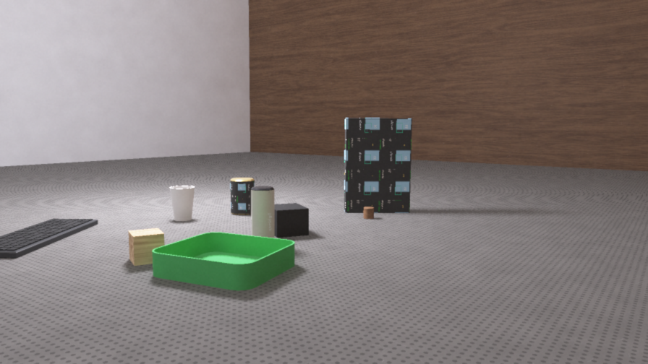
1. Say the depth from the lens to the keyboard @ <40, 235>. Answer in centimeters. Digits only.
117.1
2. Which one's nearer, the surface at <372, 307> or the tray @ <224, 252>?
surface at <372, 307>
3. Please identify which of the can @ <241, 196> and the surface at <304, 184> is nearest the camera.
can @ <241, 196>
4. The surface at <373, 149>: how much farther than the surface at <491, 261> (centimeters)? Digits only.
53.9
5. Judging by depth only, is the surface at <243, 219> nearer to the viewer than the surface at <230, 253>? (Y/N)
N
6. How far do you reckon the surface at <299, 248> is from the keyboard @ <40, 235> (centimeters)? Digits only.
60.8
